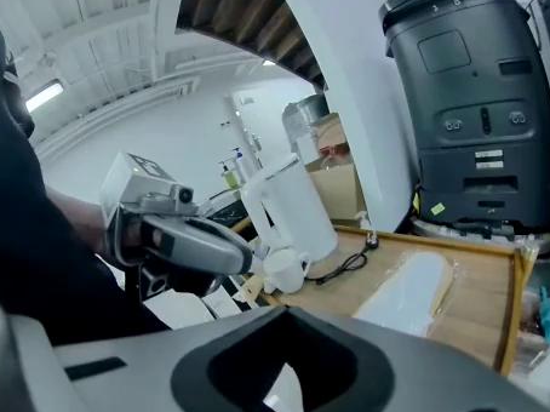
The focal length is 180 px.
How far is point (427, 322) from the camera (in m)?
0.20
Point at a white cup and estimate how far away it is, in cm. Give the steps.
Position in the image: (285, 269)
Edge pixels: (286, 249), (286, 292)
Apparent size = 292 - 249 = 43 px
True size ≈ 10.0 cm
Distance from the camera = focal length × true size / apparent size = 180 × 10.0 / 43 = 41.9 cm
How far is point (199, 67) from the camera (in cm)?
199.5
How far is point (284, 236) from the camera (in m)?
0.45
